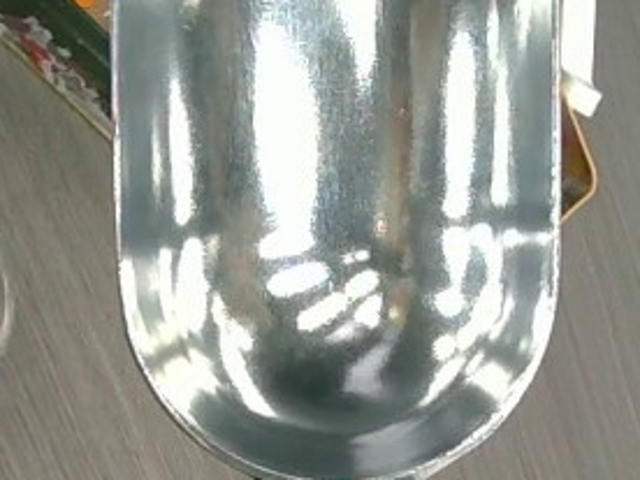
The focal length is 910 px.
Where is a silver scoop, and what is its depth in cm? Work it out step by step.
Pixel: (342, 121)
Endpoints: (118, 165), (558, 154)
Apparent size = √((558 − 118)² + (165 − 154)²) = 440 px
Physical size ≈ 5.6 cm
Distance from the camera = focal length × physical size ÷ apparent size = 910 × 5.6 ÷ 440 = 11.6 cm
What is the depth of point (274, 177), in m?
0.112
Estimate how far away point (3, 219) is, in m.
0.328
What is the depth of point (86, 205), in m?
0.347
